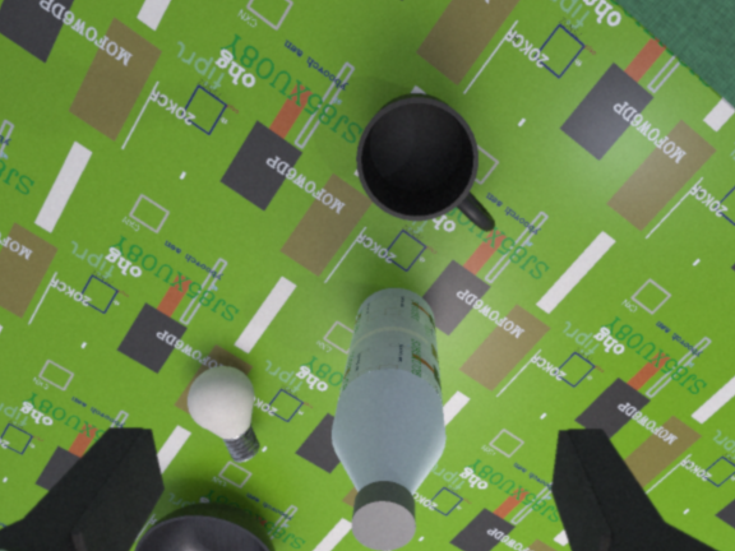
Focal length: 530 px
<question>Range to the mug at pixel (420,161) (metres)?</question>
<answer>0.389 metres</answer>
<question>I'd like to know which is nearer the camera: the surface at (458,157) or the bottle at pixel (389,415).</question>
<answer>the bottle at pixel (389,415)</answer>
<question>Which sits closer to the camera, the bulb at pixel (226,408) or the surface at (313,481), in this frame?</question>
<answer>the bulb at pixel (226,408)</answer>
<question>Depth-wise, the surface at (254,452) or the surface at (278,23): which comes first?</question>
<answer>the surface at (278,23)</answer>
